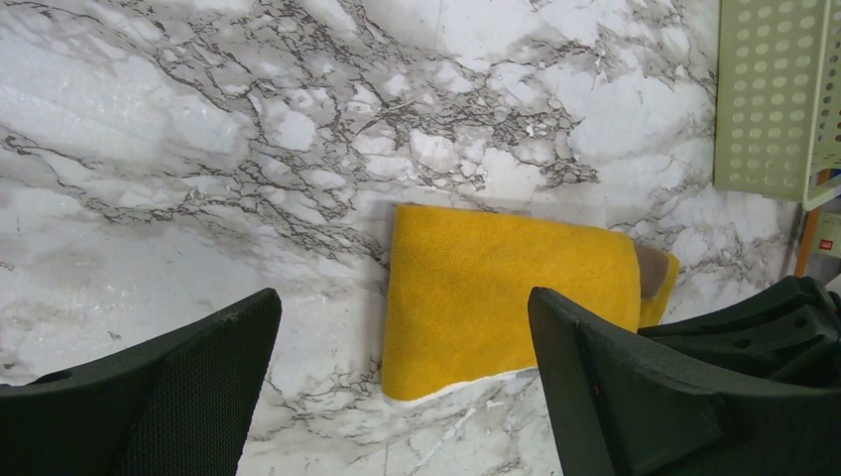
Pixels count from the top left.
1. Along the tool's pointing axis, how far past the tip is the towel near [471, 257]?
91 mm.
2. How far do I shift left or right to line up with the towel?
Right by 39 mm.
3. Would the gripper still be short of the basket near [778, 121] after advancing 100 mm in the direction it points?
Yes.
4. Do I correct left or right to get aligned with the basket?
Right.
